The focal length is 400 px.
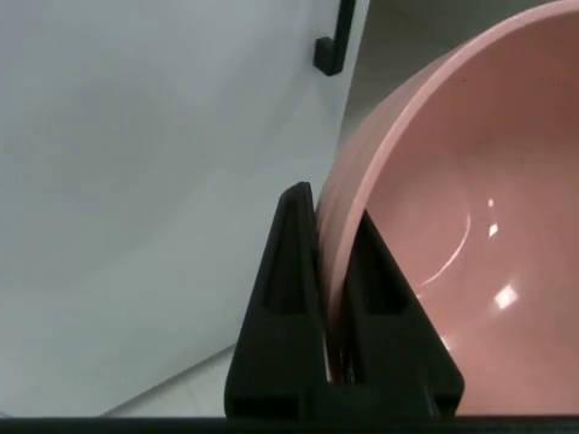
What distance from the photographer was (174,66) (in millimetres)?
246

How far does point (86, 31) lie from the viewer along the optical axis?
0.207 meters

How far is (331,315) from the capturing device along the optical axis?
0.284 ft

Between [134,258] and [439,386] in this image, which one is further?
[134,258]

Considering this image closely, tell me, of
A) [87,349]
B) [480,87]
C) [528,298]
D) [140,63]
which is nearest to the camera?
[480,87]

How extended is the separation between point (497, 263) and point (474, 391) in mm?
56

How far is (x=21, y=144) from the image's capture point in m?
0.229

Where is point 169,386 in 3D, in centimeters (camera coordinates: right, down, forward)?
(-20.9, 29.5, 67.7)

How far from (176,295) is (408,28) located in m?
0.600

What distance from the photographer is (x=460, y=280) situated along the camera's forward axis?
0.576 ft

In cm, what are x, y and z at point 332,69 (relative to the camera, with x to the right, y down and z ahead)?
(3.1, -10.8, 28.7)

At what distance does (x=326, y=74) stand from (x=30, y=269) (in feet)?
0.884

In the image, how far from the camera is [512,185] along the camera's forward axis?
6.60 inches

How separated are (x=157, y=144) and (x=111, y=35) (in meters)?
0.081

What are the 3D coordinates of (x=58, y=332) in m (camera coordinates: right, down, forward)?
(-0.220, 0.110, 0.370)

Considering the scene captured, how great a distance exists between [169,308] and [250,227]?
5.40 inches

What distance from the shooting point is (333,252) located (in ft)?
0.299

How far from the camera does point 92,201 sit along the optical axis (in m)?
0.286

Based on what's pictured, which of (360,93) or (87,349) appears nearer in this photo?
(87,349)

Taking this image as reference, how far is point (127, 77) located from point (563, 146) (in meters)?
0.228

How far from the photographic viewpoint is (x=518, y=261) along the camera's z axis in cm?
17.3

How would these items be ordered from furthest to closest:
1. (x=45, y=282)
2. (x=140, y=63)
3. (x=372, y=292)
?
1. (x=45, y=282)
2. (x=140, y=63)
3. (x=372, y=292)

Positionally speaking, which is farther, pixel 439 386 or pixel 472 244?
pixel 472 244
